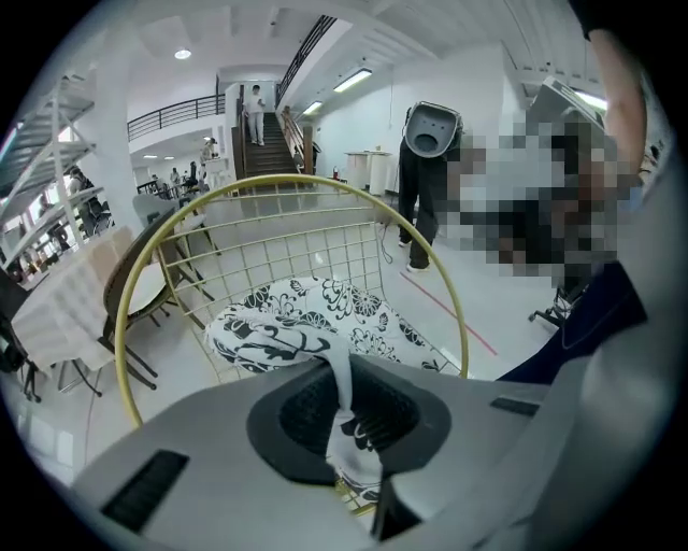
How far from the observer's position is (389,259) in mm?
1362

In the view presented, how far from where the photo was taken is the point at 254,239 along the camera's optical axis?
4.973 ft

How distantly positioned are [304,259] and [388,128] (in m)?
2.803

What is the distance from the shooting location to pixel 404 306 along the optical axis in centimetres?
93.4

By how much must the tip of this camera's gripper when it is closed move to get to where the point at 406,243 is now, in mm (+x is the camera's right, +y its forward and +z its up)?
(653, 1457, 361)

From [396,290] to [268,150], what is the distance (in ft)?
14.517

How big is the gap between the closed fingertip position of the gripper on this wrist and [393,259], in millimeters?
1351

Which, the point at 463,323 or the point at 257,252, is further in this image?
the point at 257,252

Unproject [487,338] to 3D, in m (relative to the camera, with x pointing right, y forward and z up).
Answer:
(0.840, 0.712, -0.373)

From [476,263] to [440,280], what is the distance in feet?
2.239

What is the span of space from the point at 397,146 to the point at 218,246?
293.8cm

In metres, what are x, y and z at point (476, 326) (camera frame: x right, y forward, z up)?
(0.810, 0.783, -0.317)

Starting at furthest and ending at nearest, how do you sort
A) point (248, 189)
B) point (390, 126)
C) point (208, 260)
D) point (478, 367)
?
point (248, 189) → point (390, 126) → point (208, 260) → point (478, 367)

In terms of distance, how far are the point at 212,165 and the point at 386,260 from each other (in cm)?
318.9

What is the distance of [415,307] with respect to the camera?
0.928 metres

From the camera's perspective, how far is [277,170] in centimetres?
304.4

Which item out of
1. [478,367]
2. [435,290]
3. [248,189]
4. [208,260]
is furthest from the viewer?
[248,189]

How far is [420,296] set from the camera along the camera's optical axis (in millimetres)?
1005

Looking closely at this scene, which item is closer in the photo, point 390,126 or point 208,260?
point 208,260

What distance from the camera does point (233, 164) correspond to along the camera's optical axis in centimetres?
213.1

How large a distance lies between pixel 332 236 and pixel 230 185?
157.4 cm

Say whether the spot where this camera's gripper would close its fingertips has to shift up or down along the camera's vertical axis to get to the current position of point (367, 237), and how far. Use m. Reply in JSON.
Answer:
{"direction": "up", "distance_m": 0.461}

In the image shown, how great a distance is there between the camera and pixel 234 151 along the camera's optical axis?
204.5cm

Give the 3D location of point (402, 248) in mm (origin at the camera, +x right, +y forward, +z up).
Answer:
(611, 1561, 261)

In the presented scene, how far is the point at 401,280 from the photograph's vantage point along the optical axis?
114.0 cm

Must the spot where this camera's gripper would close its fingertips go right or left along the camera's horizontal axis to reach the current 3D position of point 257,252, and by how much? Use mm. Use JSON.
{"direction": "left", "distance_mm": 793}

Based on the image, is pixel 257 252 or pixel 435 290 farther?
pixel 257 252
